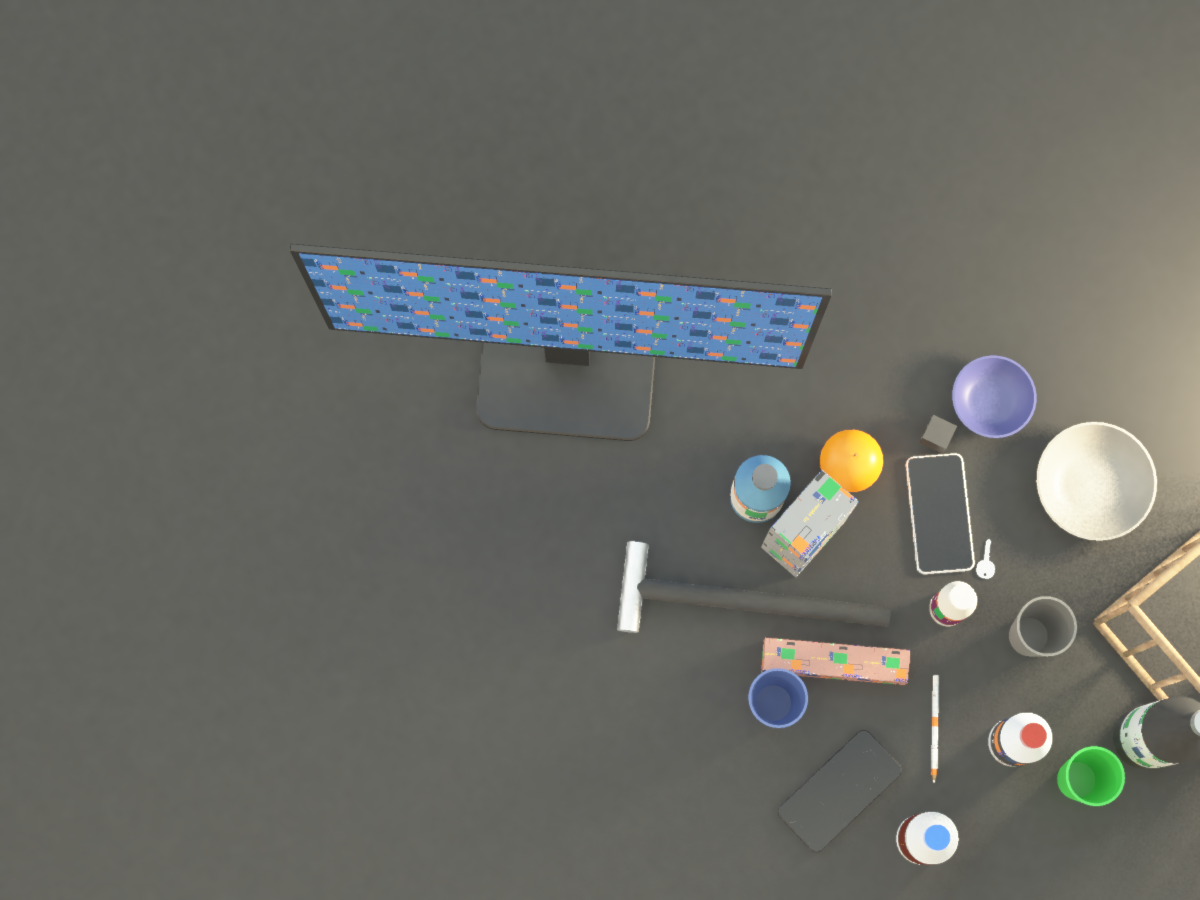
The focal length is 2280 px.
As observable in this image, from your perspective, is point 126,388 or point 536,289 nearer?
point 536,289

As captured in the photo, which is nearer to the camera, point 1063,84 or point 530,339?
point 530,339

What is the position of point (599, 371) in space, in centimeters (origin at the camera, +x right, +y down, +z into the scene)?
(-0.1, -9.9, 288.1)

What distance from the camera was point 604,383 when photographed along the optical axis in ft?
9.443

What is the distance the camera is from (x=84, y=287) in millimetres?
2912

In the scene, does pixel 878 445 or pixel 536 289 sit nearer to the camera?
pixel 536 289

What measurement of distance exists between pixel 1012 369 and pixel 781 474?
1.149ft

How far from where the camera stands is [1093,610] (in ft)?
9.302

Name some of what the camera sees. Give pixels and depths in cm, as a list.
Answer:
- monitor (564, 327): 264.7 cm

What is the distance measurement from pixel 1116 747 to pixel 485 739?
2.543ft

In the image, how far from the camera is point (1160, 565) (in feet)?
9.298

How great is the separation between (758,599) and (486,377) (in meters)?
0.443

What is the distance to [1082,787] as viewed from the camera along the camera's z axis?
2.791 metres

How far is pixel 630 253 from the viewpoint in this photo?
292.0cm

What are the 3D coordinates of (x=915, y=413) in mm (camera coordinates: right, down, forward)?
(399, -46, 2881)

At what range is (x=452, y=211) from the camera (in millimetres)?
2930

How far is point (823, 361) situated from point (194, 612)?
0.851 metres

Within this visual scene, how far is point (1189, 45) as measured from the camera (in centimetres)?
297.1
